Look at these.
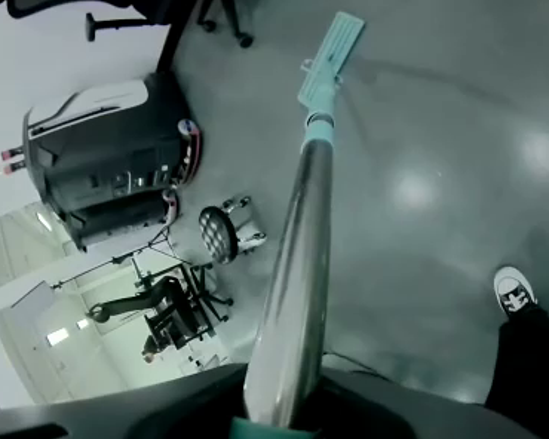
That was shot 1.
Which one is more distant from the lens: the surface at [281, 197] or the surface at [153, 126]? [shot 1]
the surface at [153, 126]
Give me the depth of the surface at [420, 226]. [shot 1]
approximately 2.0 feet
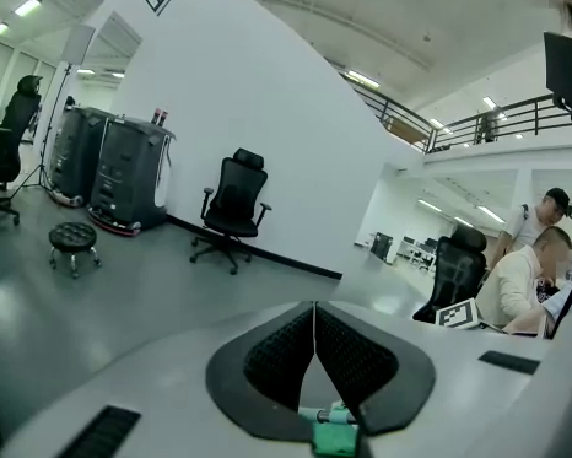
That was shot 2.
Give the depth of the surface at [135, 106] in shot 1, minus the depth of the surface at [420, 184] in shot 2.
-9.8 feet
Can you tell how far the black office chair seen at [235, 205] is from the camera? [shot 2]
approximately 6.4 feet
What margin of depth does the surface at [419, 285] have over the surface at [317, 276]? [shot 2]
approximately 3.4 feet
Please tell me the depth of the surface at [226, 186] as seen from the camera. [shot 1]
approximately 4.4 feet
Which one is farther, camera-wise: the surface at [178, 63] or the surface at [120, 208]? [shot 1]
the surface at [120, 208]
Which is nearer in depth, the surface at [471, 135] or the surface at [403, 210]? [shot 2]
the surface at [471, 135]
